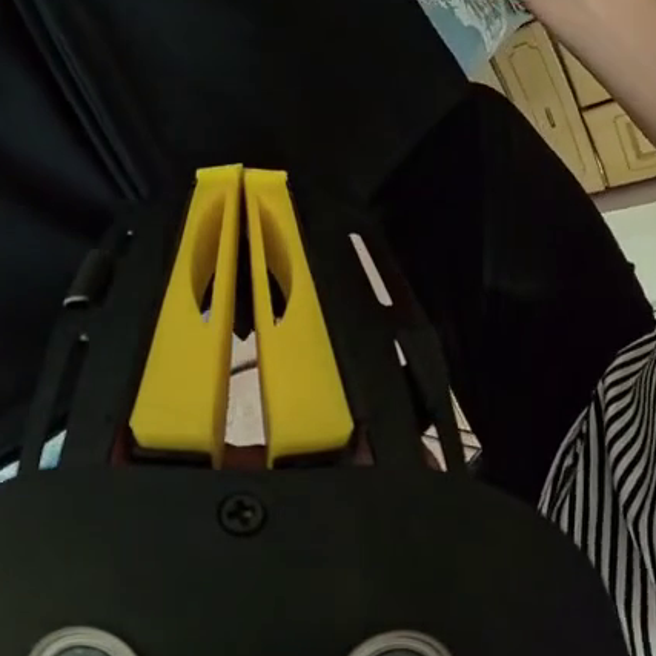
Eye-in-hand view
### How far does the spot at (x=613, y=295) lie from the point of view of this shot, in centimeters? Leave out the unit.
48.3

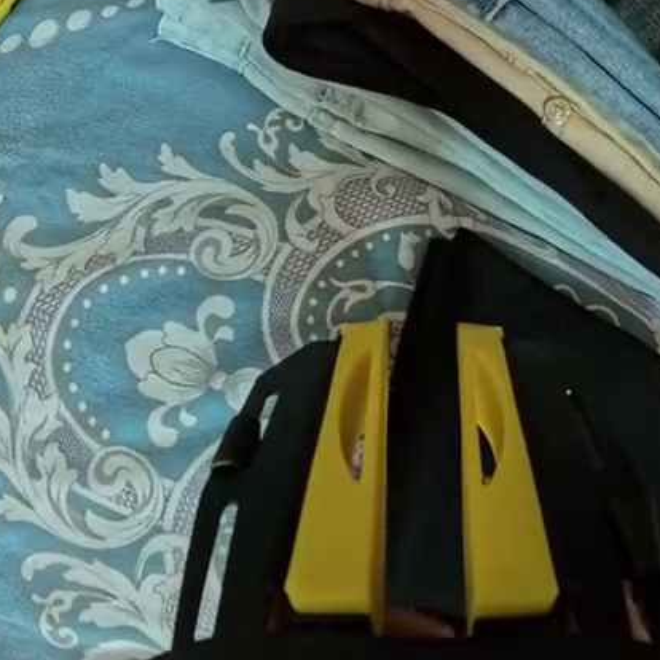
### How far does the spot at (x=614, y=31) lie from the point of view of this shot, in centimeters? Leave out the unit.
14.0

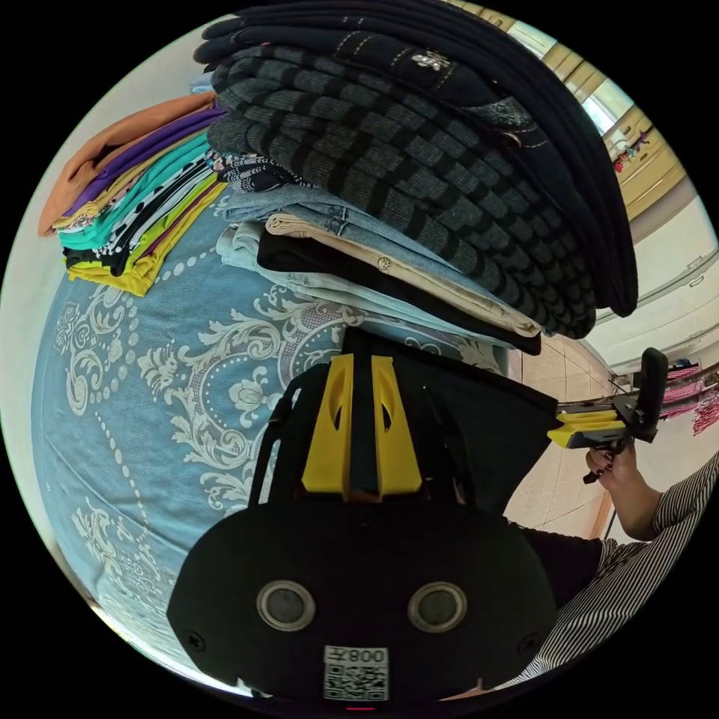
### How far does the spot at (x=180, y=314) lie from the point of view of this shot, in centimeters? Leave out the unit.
24.0

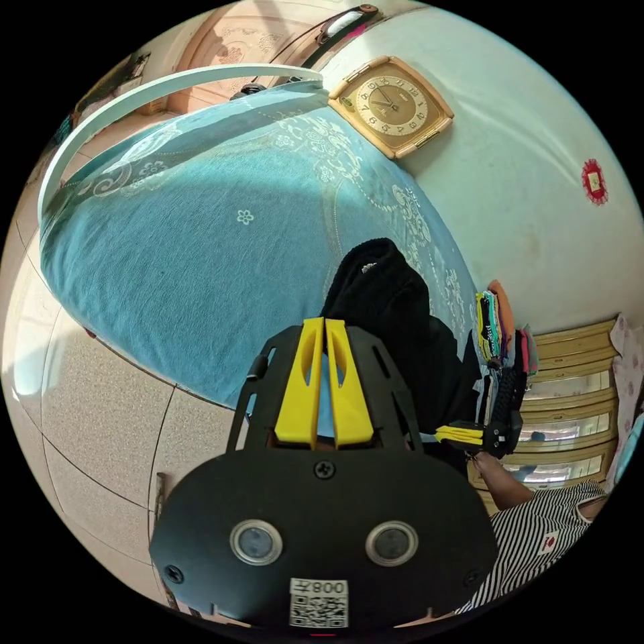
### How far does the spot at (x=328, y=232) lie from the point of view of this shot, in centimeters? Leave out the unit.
38.0

